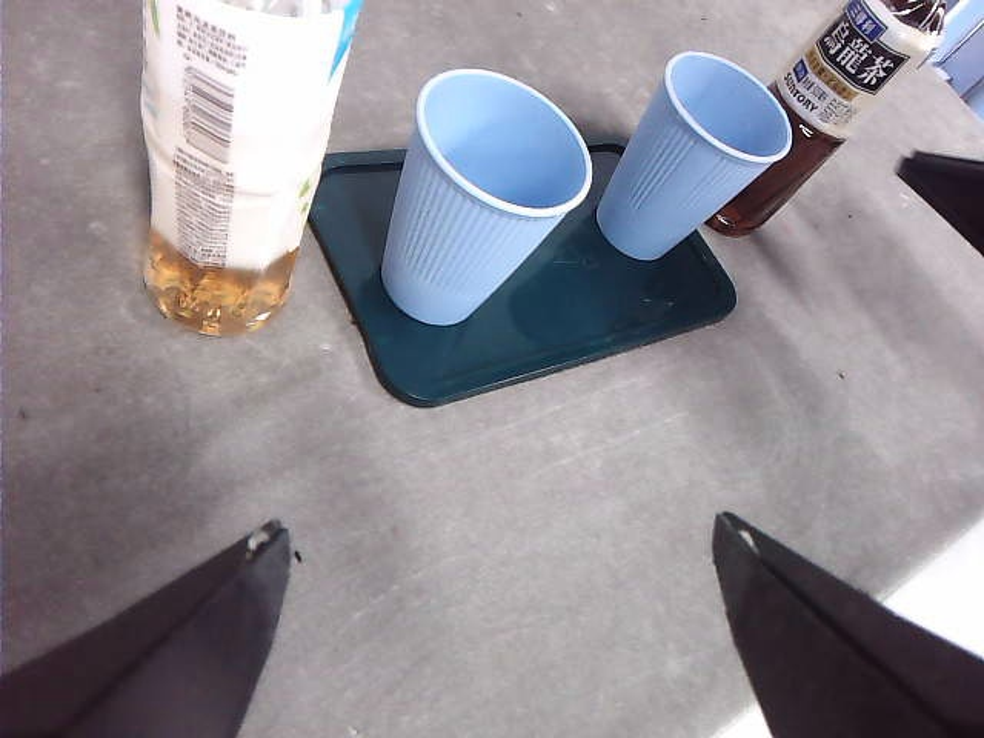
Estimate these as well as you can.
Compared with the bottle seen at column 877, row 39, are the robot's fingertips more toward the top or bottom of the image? bottom
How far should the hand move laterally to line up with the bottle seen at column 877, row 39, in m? right: 0.205
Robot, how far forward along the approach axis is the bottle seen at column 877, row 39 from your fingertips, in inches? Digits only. 12.6
